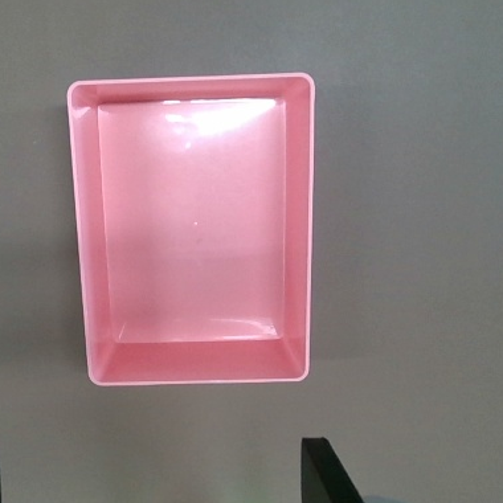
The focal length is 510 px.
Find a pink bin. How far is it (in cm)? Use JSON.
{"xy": [195, 167], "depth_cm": 60.7}
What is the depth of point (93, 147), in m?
0.579
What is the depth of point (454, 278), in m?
0.630
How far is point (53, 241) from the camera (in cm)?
63.1
